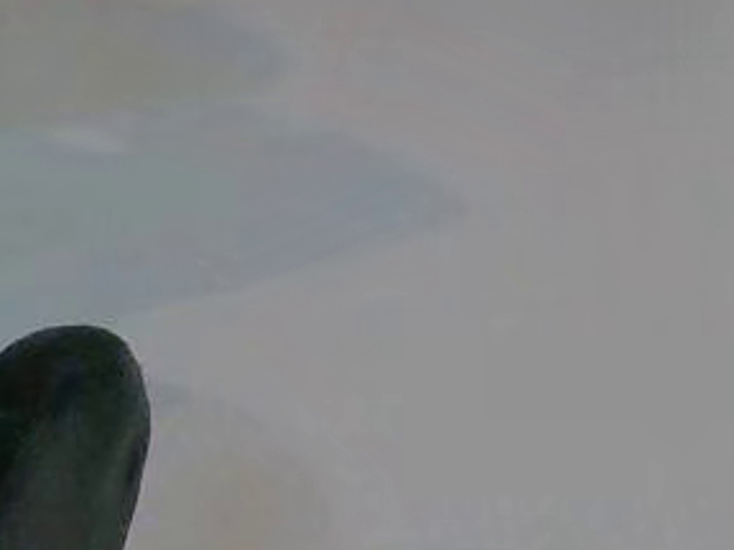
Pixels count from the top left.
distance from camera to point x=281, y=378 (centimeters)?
16.2 centimeters
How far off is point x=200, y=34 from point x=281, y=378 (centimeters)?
13.6 centimeters
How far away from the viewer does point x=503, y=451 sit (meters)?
0.152 meters
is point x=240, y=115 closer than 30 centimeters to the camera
yep
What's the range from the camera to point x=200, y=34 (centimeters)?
27.0 centimeters
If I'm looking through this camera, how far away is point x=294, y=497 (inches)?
5.6 inches
